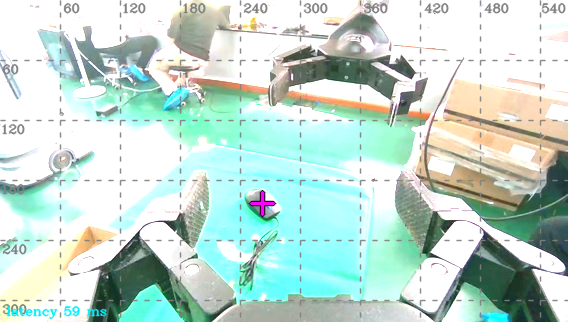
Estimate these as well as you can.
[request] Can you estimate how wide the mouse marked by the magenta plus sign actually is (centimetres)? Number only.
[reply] 6
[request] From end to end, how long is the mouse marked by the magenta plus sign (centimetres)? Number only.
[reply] 9
